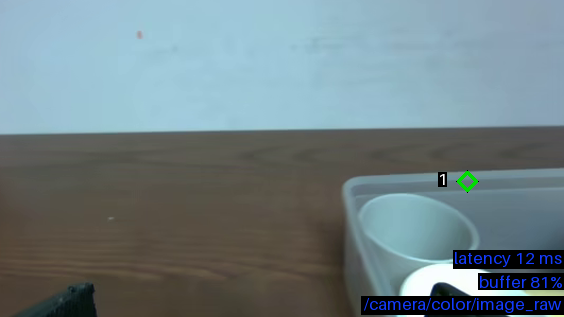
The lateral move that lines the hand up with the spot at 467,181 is 18 centimetres right.
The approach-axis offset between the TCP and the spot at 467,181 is 19 centimetres.
